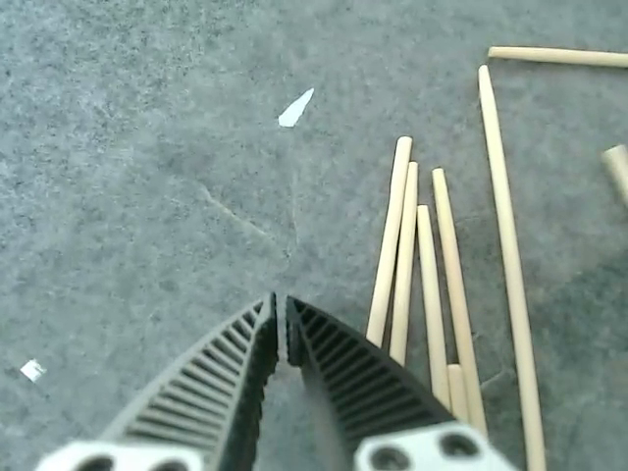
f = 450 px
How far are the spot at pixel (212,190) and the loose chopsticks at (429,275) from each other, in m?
0.081 m.
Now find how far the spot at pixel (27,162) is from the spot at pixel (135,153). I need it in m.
0.036 m.
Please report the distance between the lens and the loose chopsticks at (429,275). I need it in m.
0.153 m.
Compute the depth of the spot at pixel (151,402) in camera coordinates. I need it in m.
0.093 m.
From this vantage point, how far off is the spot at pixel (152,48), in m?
0.162 m.
